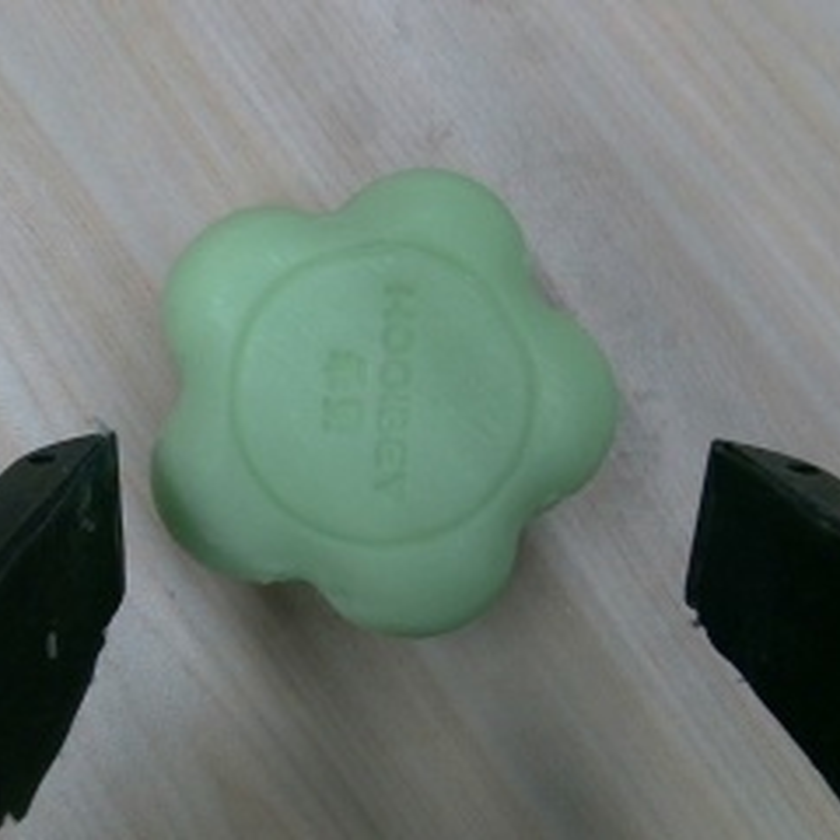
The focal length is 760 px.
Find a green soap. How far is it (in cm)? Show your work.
Location: (390, 418)
Opposite edges: (371, 628), (403, 171)
Size in pixels = sqrt((403 - 371)**2 + (628 - 171)**2) = 458 px
Physical size ~ 6.1 cm
Distance = focal length * physical size / size in pixels = 760 * 6.1 / 458 = 10.1 cm
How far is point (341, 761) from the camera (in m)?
0.129
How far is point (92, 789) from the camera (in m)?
0.128
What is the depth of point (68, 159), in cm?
13.0
